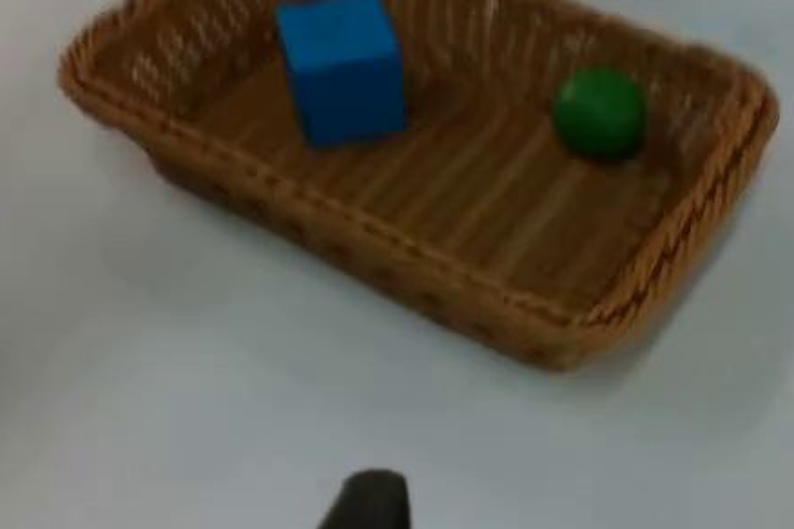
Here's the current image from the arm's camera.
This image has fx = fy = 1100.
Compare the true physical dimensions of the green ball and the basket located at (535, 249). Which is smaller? The green ball.
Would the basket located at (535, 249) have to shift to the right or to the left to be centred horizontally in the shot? Left.
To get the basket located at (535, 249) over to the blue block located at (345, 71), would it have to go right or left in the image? Left.
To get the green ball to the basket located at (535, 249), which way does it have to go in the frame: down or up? Down.
